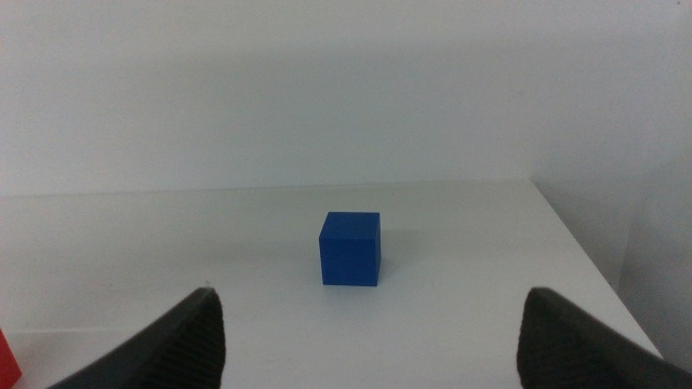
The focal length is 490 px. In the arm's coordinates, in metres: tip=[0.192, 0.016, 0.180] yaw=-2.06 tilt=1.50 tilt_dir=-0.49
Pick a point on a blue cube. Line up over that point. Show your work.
Blue cube: at (349, 236)
Where the gripper would land: below the picture
Error right in the picture ≈ -0.007 m
Error up in the picture ≈ 0.276 m
Picture right, in the arm's axes = (cos(yaw), sin(yaw)) = (cos(-2.06), sin(-2.06)) = (-0.470, -0.883)
Picture up, in the arm's axes = (-sin(yaw), cos(yaw)) = (0.883, -0.470)
Move = error right * picture right + error up * picture up = -0.007 * (-0.470, -0.883) + 0.276 * (0.883, -0.470) = (0.247, -0.124) m
New position = tip + move = (0.192, 0.016) + (0.247, -0.124) = (0.439, -0.108) m
Length of the move = sqrt(0.247^2 + (-0.124)^2) = 0.276 m
Lined up already (within 0.02 m)? 0.276 >= 0.02, so no
